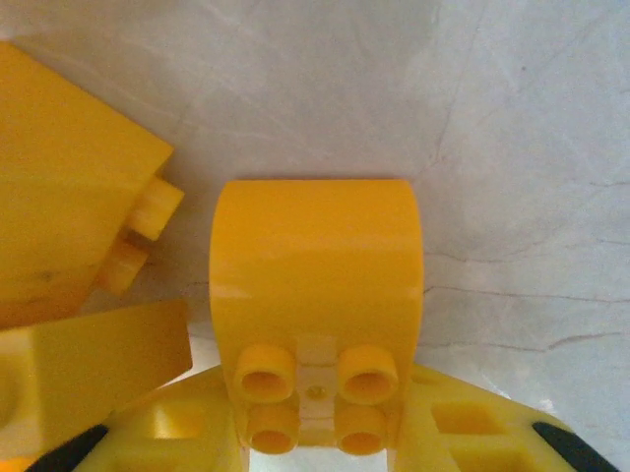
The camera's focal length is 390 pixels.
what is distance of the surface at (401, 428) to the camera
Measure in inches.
2.4 in.
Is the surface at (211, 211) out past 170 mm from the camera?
No.
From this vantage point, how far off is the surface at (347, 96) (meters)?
0.060 m.
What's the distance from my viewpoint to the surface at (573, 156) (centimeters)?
6.4 cm.
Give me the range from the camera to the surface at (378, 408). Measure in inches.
2.7 in.
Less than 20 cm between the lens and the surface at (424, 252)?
Yes.
